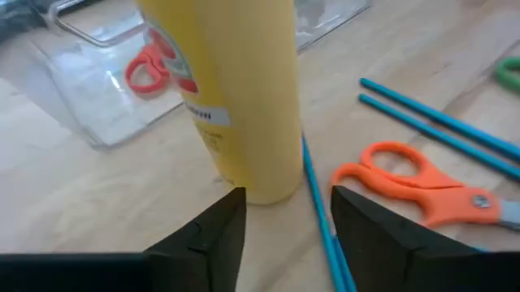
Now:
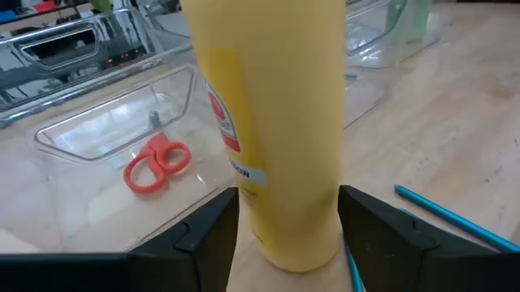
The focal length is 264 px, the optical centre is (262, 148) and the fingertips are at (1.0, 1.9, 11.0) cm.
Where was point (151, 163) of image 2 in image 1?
[149, 68]
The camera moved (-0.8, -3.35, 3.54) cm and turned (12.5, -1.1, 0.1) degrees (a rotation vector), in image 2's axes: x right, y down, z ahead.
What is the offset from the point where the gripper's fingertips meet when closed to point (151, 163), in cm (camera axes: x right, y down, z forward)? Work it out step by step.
In image 1: (149, 68)
Lens distortion: small
Corrected for the turn = (149, 68) rotated by (-12.5, 1.1, -0.1) degrees = (159, 128)
Disparity in y = 128 - 163 = -35 px
Pixels from centre = 128 - 148 = -20 px
Depth = (focal length · move down - pixels from centre · move ahead) / disparity = (264 · (-3.35) - (-20) · 3.54) / (-35) = (-884.4 - (-70.8)) / (-35) = -813.6 / (-35) = 23.2 cm
Right of the camera = (x - centre x) · depth / focal length = (151 - 262) · 23.2 / 264 = -9.8 cm
Down from the camera = (y - centre y) · depth / focal length = (163 - 148) · 23.2 / 264 = 1.3 cm
Offset = (right, down, depth) - fingertips = (-9.8, 1.3, 23.2) - (1.0, 1.9, 11.0) = (-10.8, -0.6, 12.2) cm
If I closed now, would that point be between the fingertips? no
